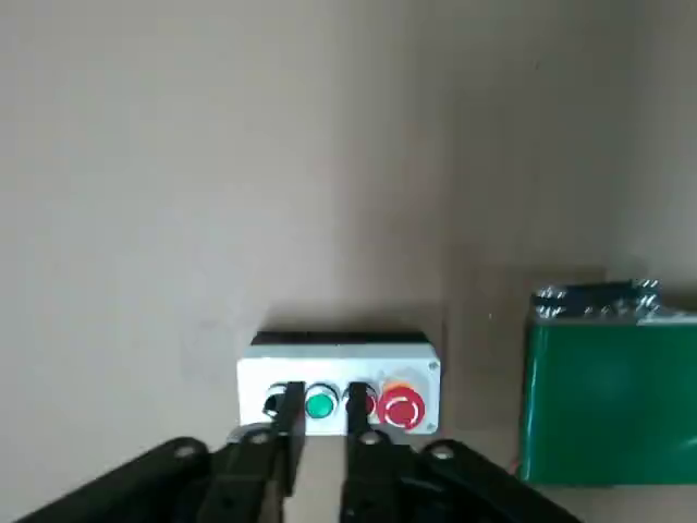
Prompt: With the gripper opened to 5.5 cm, will the red button at (x=400, y=405) fit between the fingers? Write 1 for yes and 0 for no.
Response: 1

Prompt: Give me the range from the camera to the control box at (x=398, y=364). (in centimeters) Leave out the unit.
Response: 35.2

